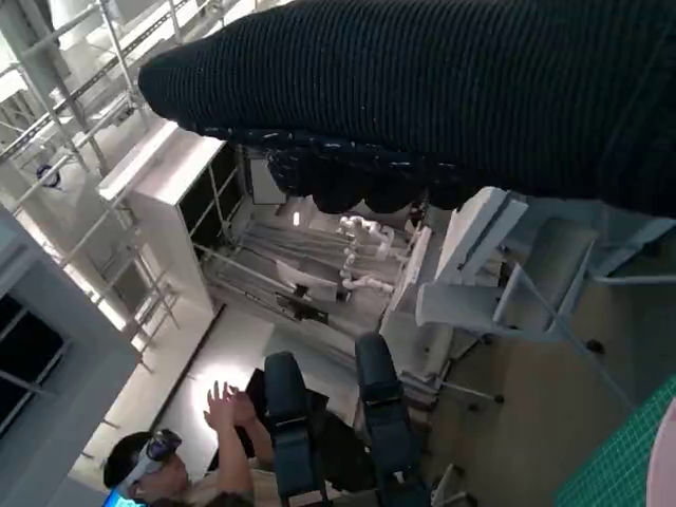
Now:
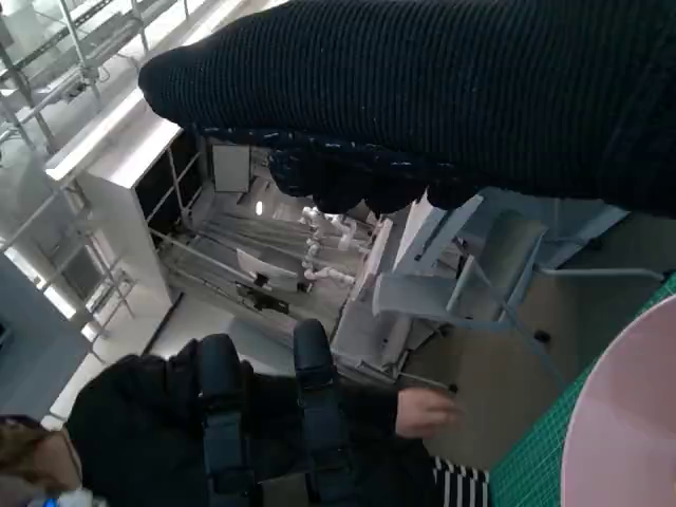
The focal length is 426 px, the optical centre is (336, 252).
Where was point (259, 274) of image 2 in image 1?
[298, 284]
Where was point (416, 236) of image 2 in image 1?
[459, 244]
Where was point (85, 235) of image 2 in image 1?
[133, 250]
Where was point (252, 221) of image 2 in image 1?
[290, 232]
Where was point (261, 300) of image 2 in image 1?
[301, 310]
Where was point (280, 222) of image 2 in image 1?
[317, 232]
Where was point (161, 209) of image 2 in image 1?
[202, 223]
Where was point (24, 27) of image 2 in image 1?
[79, 60]
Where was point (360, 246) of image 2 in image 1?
[398, 255]
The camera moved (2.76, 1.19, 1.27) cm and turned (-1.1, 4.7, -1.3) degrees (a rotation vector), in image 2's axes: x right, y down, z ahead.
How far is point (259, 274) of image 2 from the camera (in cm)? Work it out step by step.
Same point in image 1: (298, 284)
Lens distortion: small
Without the rotation = (298, 284) rotated by (1.1, -4.7, 1.3) degrees = (262, 275)
Disparity in x = 262 - 259 = 3 px, too small to triangulate
Depth by eye: about 389.1 cm
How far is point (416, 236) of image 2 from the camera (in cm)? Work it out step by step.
Same point in image 1: (459, 244)
Lens distortion: small
Without the rotation = (459, 244) rotated by (1.1, -4.7, 1.3) degrees = (422, 238)
Disparity in x = 422 - 416 = 6 px, too small to triangulate
Depth by eye: about 169.8 cm
